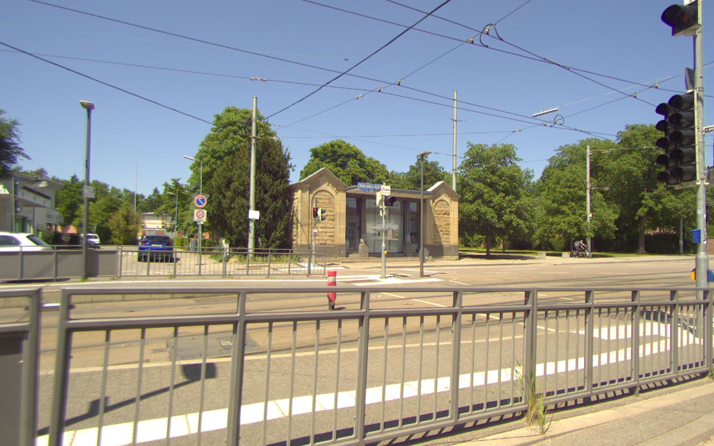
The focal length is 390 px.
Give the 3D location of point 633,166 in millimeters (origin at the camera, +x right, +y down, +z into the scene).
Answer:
(28658, -5593, 39679)

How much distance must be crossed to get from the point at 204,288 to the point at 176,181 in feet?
175

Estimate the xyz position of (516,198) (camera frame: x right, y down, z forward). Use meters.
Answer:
(12.29, -1.81, 29.69)

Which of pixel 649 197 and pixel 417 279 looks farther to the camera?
pixel 649 197

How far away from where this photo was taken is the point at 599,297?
9.43 m

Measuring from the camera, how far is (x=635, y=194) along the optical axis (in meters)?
43.2

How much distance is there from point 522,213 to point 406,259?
39.6 ft

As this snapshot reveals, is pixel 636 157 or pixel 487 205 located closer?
pixel 487 205

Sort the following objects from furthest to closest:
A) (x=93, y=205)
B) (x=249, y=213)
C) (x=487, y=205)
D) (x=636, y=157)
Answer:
(x=93, y=205)
(x=636, y=157)
(x=487, y=205)
(x=249, y=213)

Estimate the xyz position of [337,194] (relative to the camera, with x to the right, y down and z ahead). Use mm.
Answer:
(-1147, -1658, 23591)

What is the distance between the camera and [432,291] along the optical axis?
10.4 metres

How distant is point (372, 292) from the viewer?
10.3 meters

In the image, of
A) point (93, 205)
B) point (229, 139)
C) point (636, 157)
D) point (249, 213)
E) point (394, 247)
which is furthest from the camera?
point (93, 205)

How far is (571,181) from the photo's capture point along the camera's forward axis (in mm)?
37622

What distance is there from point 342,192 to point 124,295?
1576 cm

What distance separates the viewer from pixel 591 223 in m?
35.6

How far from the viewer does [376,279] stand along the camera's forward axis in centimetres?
1296

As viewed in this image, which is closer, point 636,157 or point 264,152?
point 264,152

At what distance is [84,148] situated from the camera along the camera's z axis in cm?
1093

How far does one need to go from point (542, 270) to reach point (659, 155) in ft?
38.2

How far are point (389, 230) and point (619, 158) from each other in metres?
30.2

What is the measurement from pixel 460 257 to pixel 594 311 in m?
19.9

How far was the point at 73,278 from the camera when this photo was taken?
34.6 ft
